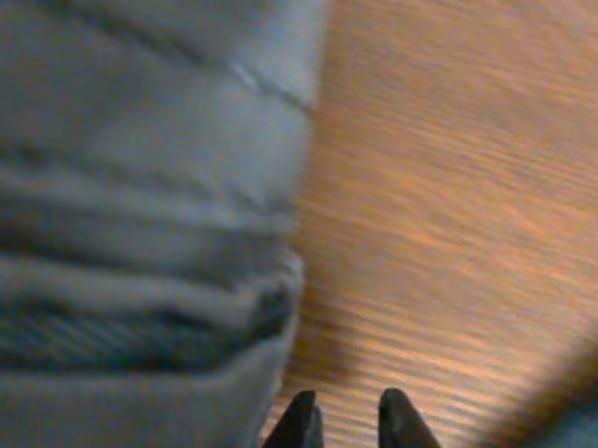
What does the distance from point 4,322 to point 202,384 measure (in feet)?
0.14

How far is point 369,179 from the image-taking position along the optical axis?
114 mm

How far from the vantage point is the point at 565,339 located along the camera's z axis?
0.370 ft

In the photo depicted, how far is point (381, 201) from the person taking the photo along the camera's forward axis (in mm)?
114

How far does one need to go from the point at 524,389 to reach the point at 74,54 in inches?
4.65

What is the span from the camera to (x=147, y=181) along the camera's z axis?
11.7cm

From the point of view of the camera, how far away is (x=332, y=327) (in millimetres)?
113

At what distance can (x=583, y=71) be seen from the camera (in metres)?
0.12

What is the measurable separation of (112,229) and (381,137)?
5.9cm

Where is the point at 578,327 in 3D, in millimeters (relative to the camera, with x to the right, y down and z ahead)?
(61, 23, 113)

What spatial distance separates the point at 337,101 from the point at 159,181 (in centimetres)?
4.1

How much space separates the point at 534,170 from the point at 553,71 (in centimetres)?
2.3

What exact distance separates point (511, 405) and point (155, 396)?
7.4 cm

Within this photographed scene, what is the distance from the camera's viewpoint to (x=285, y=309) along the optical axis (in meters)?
0.11

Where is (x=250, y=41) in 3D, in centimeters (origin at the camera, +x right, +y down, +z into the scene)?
(-1.0, -3.8, 11.6)

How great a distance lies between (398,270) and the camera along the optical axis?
0.372 feet

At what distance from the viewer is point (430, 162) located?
115mm

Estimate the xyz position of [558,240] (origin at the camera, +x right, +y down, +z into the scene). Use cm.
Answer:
(5.6, 0.3, 11.4)
